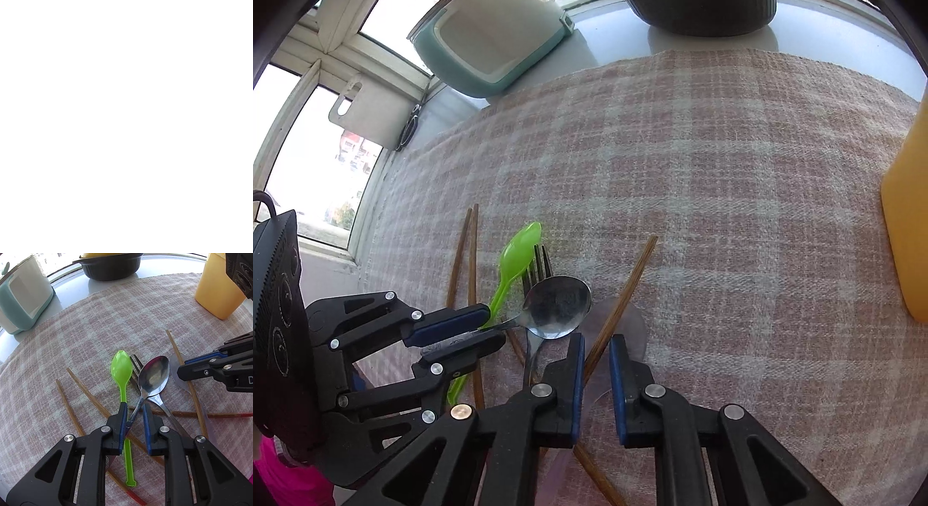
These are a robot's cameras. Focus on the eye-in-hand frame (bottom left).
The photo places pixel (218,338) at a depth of 161 mm.
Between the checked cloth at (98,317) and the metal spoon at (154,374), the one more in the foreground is the metal spoon.
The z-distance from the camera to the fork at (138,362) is 143 mm.
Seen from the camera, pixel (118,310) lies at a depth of 181 mm.
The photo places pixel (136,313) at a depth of 177 mm.
